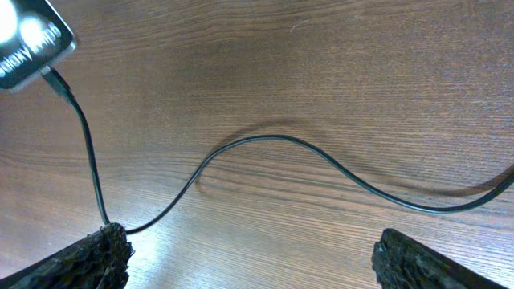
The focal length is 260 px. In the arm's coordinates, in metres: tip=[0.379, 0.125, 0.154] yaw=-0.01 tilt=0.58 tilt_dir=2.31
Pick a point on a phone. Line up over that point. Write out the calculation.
Phone: pixel (38, 41)
Where the gripper would land: (326, 180)
Gap right in the image ~ -0.172 m
Gap up in the image ~ 0.102 m
Image right, in the arm's axes = (cos(yaw), sin(yaw)) = (cos(-0.01), sin(-0.01)) = (1.000, -0.010)
Image up, in the arm's axes = (-sin(yaw), cos(yaw)) = (0.010, 1.000)
Move = gap right * image right + gap up * image up = -0.172 * (1.000, -0.010) + 0.102 * (0.010, 1.000) = (-0.171, 0.104) m
Goal = tip + move = (0.379, 0.125) + (-0.171, 0.104) = (0.208, 0.229) m
Distance to move = sqrt((-0.171)**2 + 0.104**2) = 0.200 m
Already lined up (within 0.02 m)? 0.200 >= 0.02, so no
